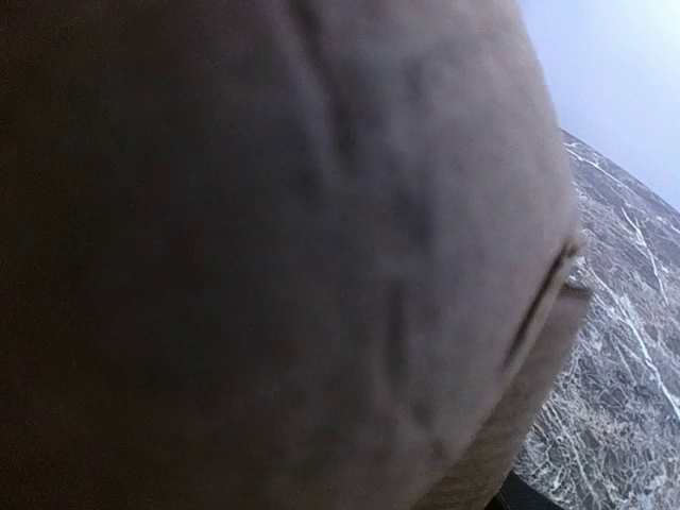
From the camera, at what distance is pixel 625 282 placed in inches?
9.13

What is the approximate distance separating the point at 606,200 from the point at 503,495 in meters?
0.428

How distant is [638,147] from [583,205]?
29.7 centimetres

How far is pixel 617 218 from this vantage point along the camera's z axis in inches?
12.40

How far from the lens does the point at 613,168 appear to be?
0.443 meters

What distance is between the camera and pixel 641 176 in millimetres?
437

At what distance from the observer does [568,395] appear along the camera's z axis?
0.511 feet

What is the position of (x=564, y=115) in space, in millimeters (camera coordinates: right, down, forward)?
(460, -275, 574)

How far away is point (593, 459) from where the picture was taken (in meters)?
0.126

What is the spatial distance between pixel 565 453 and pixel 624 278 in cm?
18.3

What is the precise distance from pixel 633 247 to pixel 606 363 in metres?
0.184

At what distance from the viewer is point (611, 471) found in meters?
0.120

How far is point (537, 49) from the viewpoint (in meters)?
0.594

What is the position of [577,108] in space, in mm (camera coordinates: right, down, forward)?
(471, -280, 543)

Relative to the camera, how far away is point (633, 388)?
15.6 cm

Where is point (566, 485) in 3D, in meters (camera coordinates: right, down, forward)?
(0.108, 0.104, 0.119)
